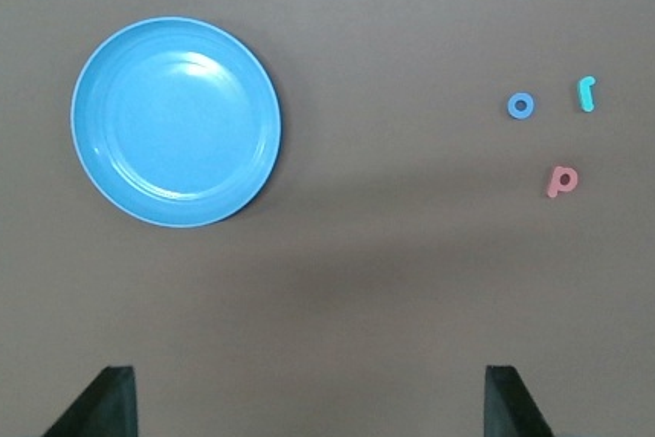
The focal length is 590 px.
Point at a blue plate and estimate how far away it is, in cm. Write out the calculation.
Pixel: (173, 121)
Opposite edges: (70, 122), (281, 122)
Size in pixels = 281 - 70 = 211 px
Real size ≈ 19.9 cm
Distance from the camera = focal length × real size / size in pixels = 590 × 19.9 / 211 = 55.6 cm
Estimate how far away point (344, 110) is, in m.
0.57
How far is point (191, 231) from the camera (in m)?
0.59
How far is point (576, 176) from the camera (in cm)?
57.6
